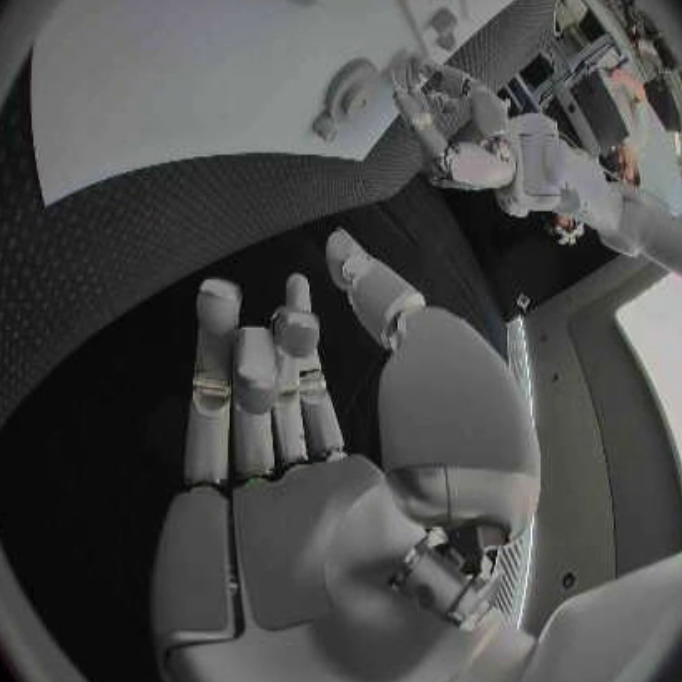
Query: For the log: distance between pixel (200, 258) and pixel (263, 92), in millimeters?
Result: About 178 mm.
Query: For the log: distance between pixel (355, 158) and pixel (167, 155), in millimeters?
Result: About 294 mm.
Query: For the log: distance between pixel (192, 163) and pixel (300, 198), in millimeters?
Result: About 202 mm.
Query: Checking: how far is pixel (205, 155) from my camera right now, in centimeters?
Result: I'd say 12.9 cm.
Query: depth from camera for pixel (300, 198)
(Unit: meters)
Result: Maybe 0.313 m.
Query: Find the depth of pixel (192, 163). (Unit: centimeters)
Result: It's roughly 13.0 cm from the lens.
